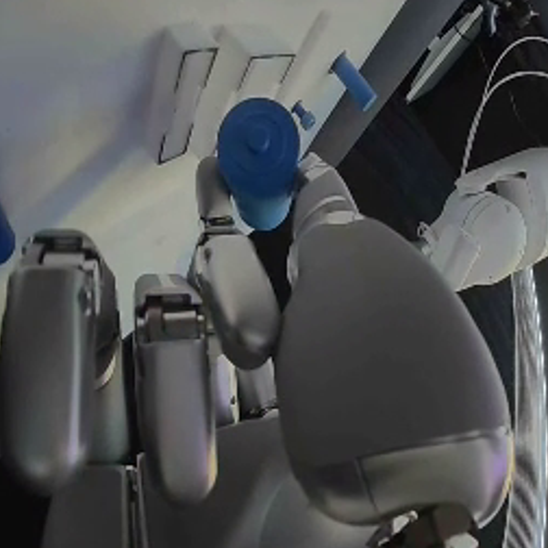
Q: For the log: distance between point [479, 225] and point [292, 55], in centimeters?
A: About 24.0cm.
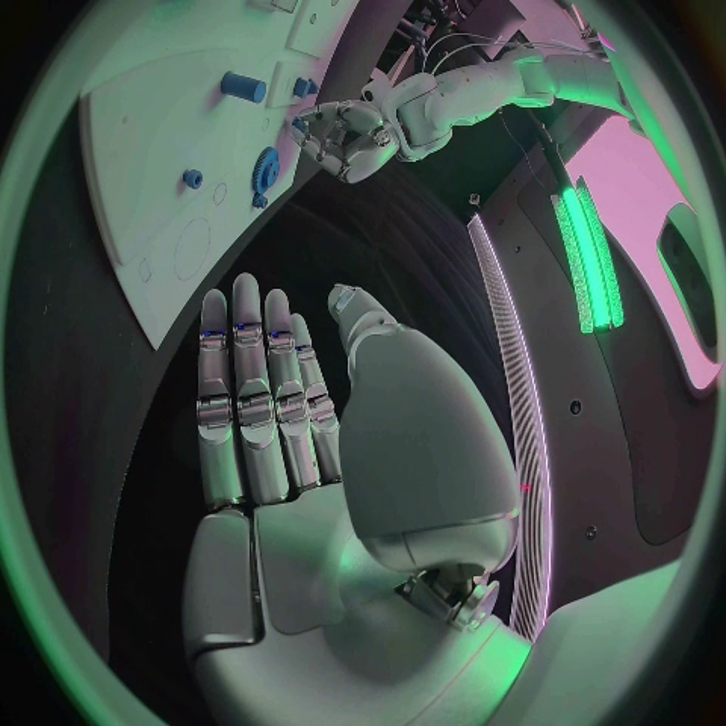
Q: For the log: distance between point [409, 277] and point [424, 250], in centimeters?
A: About 44.7cm.
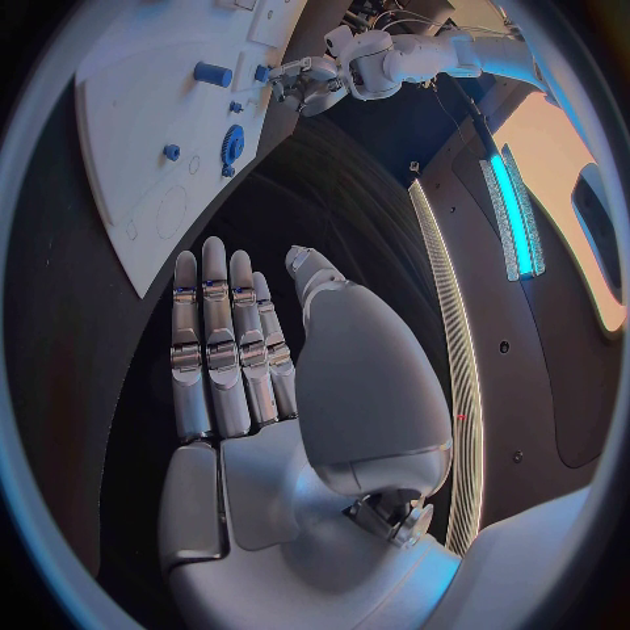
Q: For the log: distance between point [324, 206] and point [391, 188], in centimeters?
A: About 182.1cm.
